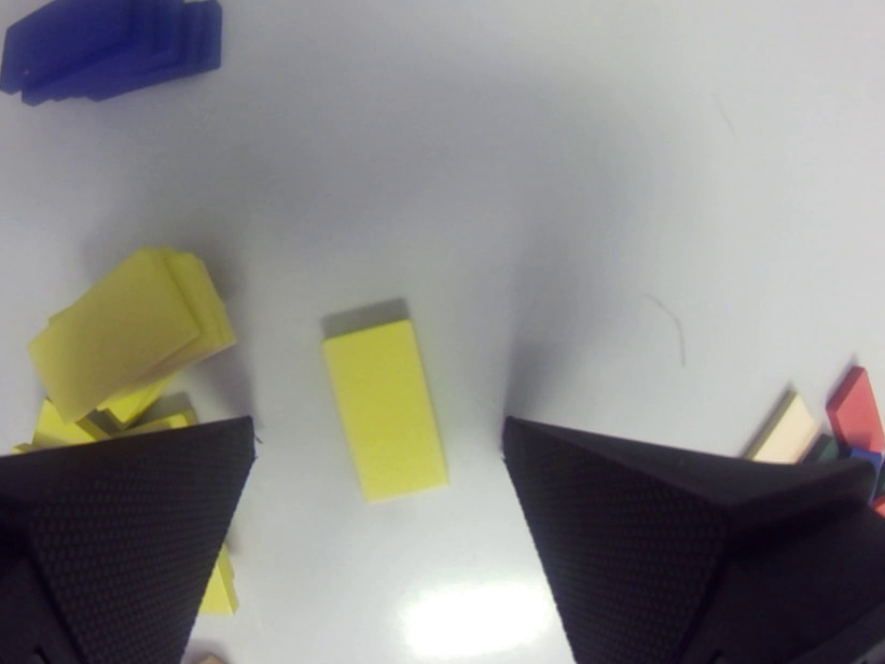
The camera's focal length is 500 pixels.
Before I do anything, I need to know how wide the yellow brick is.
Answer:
2.1 cm.
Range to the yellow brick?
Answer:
11.3 cm.
